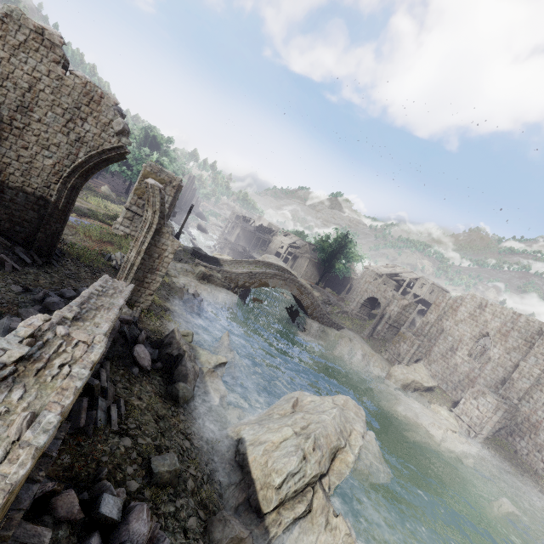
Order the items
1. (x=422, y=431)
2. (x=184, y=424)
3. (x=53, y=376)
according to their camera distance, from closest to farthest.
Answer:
(x=53, y=376) < (x=184, y=424) < (x=422, y=431)

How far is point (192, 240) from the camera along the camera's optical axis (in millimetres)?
49562

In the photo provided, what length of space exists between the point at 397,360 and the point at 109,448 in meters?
29.2

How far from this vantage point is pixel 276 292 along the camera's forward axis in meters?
45.7

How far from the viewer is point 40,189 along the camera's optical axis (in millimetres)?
10180

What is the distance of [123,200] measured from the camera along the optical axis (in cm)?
3750

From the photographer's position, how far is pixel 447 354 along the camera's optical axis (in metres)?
27.6

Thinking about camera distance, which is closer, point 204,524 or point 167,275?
point 204,524

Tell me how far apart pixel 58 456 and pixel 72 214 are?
18.3 m

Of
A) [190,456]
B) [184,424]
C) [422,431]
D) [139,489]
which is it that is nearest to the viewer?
[139,489]

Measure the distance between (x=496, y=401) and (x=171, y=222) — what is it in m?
51.5

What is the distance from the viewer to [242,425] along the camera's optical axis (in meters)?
9.67

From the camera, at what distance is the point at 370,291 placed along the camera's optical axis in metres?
38.9

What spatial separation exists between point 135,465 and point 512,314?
30447 millimetres

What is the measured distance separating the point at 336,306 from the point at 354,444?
34.7 meters

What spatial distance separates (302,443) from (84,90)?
13.8m

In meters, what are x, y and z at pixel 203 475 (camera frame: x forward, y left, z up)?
(7.22, 1.82, -5.41)

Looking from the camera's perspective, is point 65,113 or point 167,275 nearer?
point 65,113

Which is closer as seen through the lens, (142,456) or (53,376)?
(53,376)

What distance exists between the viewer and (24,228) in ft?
34.2

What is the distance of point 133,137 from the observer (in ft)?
151

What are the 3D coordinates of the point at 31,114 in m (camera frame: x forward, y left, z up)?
(9.39, 8.29, 5.44)

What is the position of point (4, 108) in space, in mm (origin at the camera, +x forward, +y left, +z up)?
(9117, 8960, 5485)
